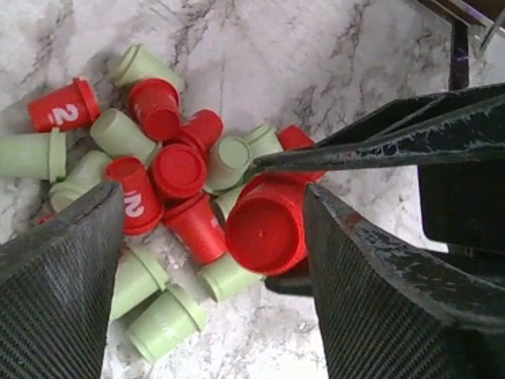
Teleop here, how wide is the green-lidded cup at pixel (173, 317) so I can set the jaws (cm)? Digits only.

2.9

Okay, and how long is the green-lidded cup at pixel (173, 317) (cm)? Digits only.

4.3

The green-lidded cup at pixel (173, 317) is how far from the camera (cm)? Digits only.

31.5

